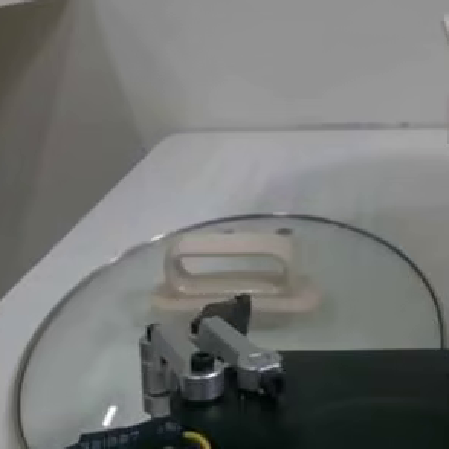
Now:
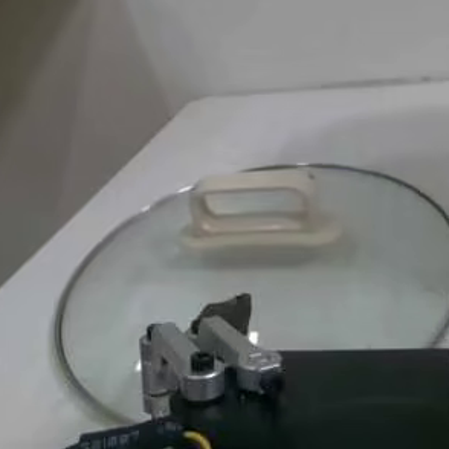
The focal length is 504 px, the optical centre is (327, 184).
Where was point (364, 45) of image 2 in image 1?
[343, 89]
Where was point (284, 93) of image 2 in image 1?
[262, 133]
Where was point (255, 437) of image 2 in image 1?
on the gripper
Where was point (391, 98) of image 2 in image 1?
[369, 144]
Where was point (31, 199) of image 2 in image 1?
out of view
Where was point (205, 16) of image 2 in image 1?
[184, 52]
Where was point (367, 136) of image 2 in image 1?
[345, 185]
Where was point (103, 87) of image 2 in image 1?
[74, 118]
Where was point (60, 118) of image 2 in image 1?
[27, 147]
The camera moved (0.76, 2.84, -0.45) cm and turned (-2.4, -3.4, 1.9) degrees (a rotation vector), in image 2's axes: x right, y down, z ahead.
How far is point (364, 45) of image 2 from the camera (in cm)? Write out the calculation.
Same point in image 1: (343, 89)
Lens distortion: small
Without the rotation = (343, 89) rotated by (2.4, 3.4, -1.9) degrees = (370, 66)
Disparity in y = 66 - 45 = 21 px
Pixels from centre = 66 - 184 = -118 px
Depth = (focal length * move down - pixels from centre * move ahead) / disparity = (504 * 2.84 - (-118) * (-0.45)) / 21 = (1431.36 - 53.1) / 21 = 1378.26 / 21 = 65.6 cm
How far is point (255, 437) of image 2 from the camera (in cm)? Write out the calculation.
Same point in image 1: it moves with the camera, so can't triangulate
Depth ~ 13.1 cm
